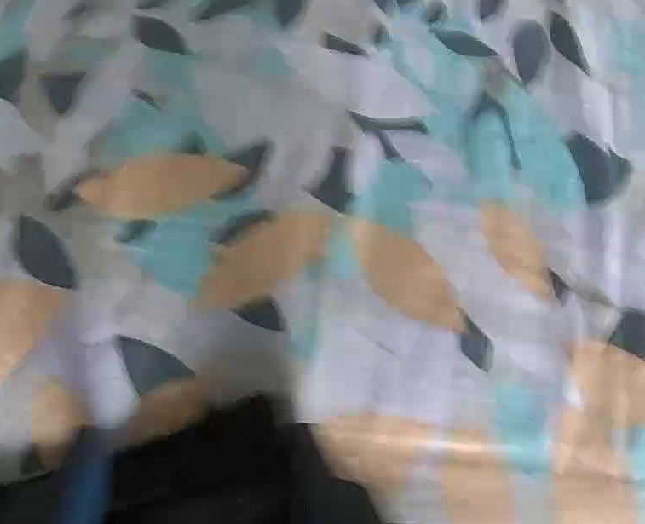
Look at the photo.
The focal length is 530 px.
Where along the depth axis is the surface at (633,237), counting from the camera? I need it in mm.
143 millimetres
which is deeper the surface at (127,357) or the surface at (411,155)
the surface at (411,155)
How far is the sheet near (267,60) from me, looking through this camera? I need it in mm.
147 millimetres
